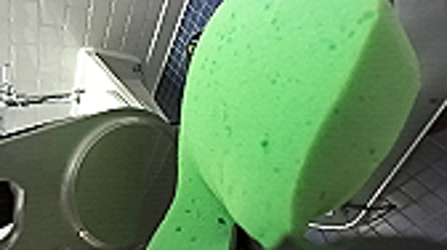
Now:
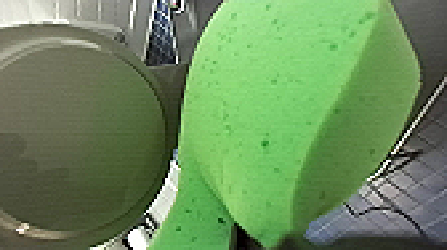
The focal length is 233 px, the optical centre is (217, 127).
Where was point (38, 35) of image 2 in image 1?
[115, 120]
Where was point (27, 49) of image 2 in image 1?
[109, 129]
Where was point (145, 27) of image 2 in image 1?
[161, 59]
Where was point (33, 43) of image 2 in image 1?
[112, 126]
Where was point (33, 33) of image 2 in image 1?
[112, 118]
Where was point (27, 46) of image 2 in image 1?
[110, 127]
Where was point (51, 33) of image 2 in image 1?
[122, 117]
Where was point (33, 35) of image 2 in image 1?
[112, 120]
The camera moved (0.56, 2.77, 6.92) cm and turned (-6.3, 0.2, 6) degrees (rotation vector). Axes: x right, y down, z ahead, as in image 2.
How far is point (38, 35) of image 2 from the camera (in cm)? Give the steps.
Match in image 1: (115, 120)
Lens distortion: small
Corrected for the turn = (115, 120) rotated by (6.3, -0.2, -6) degrees = (112, 105)
Shift in x = 112 − 38 = 74 px
Pixels from centre = 112 − 217 = -105 px
Depth = (focal length × move right − pixels from centre × move ahead) / shift = (233 × 0.56 − (-105) × 6.92) / 74 = (130.48 − (-726.6)) / 74 = 857.08 / 74 = 11.6 cm
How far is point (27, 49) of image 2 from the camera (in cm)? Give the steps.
Match in image 1: (109, 129)
Lens distortion: small
Corrected for the turn = (109, 129) rotated by (6.3, -0.2, -6) degrees = (107, 115)
Shift in x = 107 − 27 = 80 px
Pixels from centre = 107 − 217 = -110 px
Depth = (focal length × move right − pixels from centre × move ahead) / shift = (233 × 0.56 − (-110) × 6.92) / 80 = (130.48 − (-761.2)) / 80 = 891.68 / 80 = 11.1 cm
